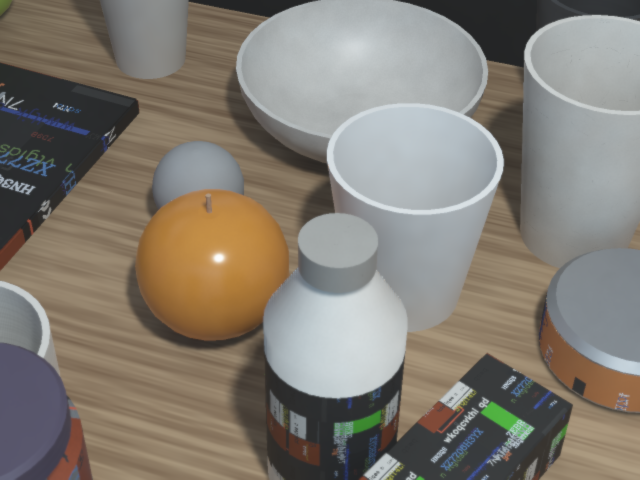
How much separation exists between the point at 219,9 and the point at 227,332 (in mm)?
328

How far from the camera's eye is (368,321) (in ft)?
1.440

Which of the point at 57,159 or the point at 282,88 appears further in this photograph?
the point at 282,88

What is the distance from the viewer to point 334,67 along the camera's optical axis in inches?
29.20

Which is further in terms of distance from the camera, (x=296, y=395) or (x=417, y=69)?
(x=417, y=69)

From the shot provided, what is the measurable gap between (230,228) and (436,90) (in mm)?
229

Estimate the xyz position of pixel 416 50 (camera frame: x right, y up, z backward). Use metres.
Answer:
(0.061, 0.121, -0.736)

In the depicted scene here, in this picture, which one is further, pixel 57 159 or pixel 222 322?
pixel 57 159

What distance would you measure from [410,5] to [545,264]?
202mm

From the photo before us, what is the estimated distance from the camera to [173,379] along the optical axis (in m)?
0.565

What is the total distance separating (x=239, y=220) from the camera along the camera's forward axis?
0.548m

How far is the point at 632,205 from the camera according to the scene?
0.589 meters

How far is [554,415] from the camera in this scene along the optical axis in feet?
1.649

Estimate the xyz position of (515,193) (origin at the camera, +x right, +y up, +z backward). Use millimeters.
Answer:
(113, 27, -670)

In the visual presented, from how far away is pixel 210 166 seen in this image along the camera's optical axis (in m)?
0.610

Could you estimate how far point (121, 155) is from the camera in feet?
2.266
